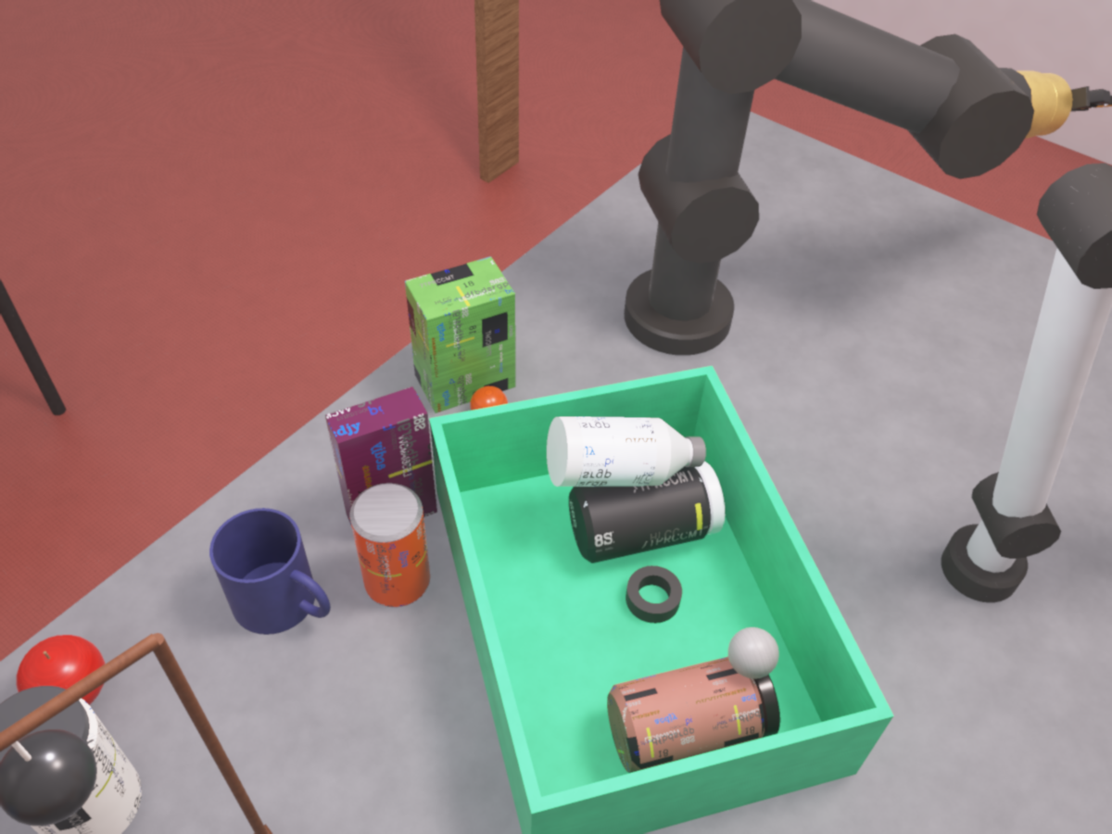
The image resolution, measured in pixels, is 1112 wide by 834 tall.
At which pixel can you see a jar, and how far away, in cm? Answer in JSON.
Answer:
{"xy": [689, 713], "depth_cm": 85.4}

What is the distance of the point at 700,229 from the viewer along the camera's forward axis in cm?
110.2

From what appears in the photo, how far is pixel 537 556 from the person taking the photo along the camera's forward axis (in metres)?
1.042

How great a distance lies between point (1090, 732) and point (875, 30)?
2.286 feet

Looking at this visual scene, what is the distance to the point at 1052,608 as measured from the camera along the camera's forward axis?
102.4cm

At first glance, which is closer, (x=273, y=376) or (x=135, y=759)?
(x=135, y=759)

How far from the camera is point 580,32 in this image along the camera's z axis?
3.209 m

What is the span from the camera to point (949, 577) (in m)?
1.033

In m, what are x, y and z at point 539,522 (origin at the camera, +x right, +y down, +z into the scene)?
(-0.017, 0.111, 1.070)

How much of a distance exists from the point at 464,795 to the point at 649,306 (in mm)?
621

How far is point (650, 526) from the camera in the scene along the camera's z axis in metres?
0.995

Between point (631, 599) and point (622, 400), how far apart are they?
0.203m

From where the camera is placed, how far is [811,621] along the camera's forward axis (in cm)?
91.4

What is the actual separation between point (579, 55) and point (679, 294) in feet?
7.054

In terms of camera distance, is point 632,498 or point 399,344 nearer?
point 632,498

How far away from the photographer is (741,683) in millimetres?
870

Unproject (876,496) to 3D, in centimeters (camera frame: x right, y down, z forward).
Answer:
(34.9, 8.6, 111.0)

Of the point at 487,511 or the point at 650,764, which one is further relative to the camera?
the point at 487,511
